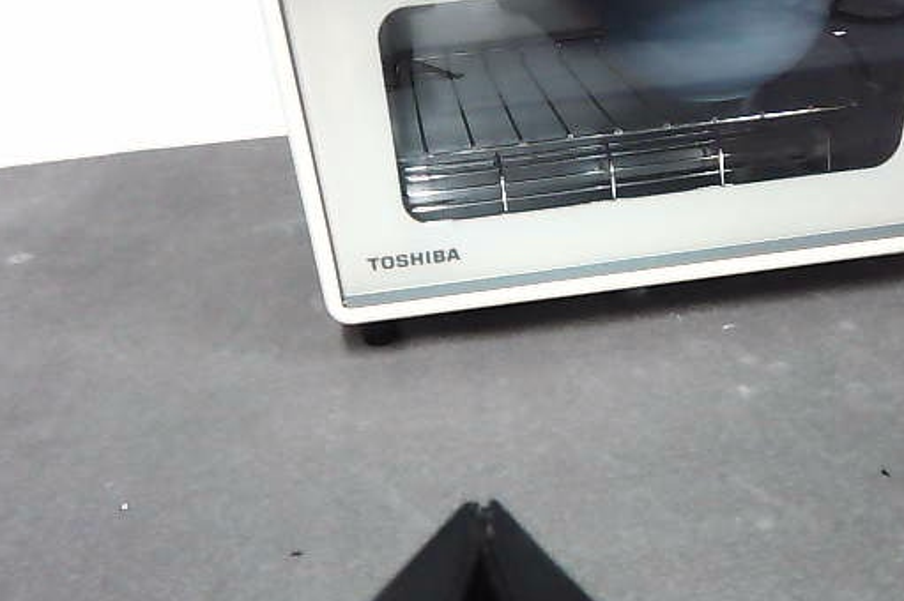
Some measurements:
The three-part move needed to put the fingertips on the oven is 2.8 inches right, 1.6 inches up and 9.9 inches forward.
